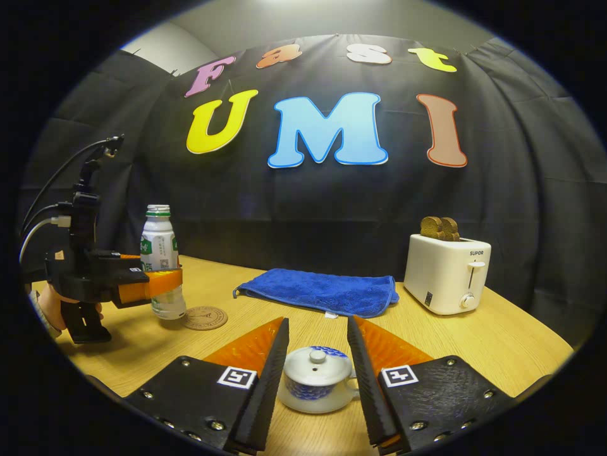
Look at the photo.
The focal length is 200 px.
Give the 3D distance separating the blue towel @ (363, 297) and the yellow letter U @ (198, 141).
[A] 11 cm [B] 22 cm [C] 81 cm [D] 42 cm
C

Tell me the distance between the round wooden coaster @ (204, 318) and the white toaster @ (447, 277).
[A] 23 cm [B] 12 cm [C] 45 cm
C

